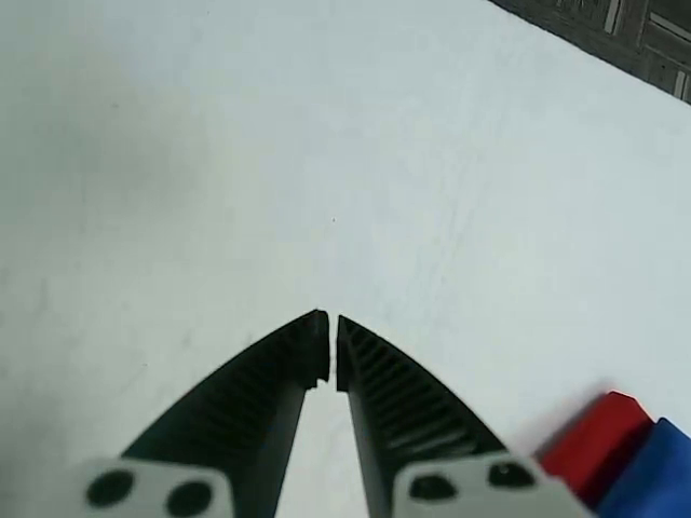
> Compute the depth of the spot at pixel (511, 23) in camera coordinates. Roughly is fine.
Looks like 291 mm.
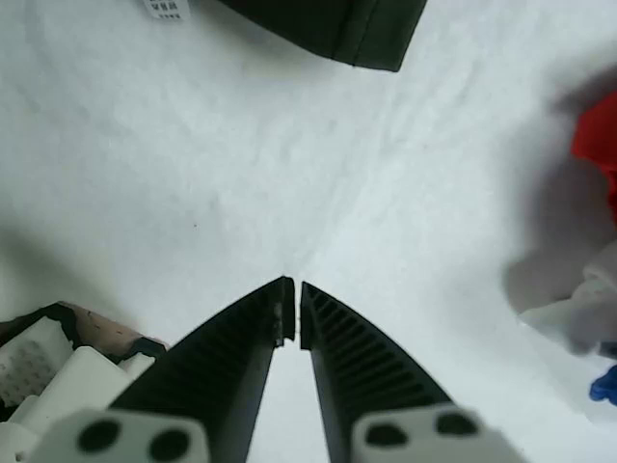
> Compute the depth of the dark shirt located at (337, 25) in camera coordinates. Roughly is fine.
Looks like 119 mm.
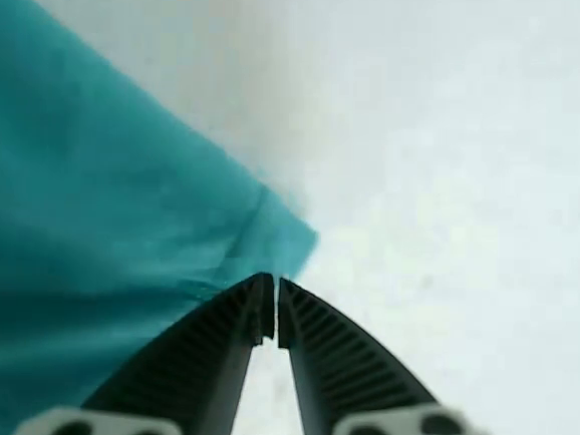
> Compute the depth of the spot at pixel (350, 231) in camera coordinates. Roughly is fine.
Looks like 164 mm.
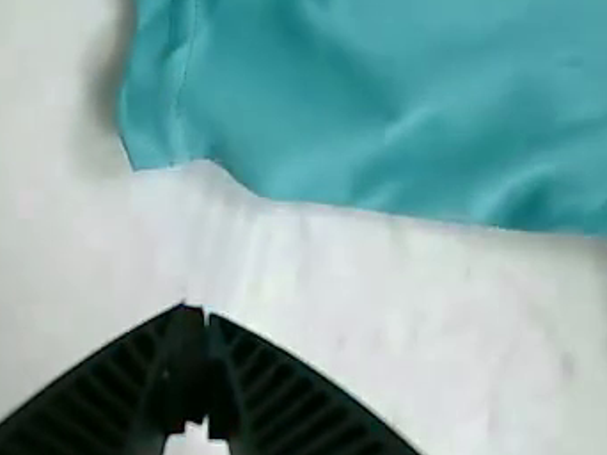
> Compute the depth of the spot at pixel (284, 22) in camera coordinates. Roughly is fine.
Looks like 247 mm.
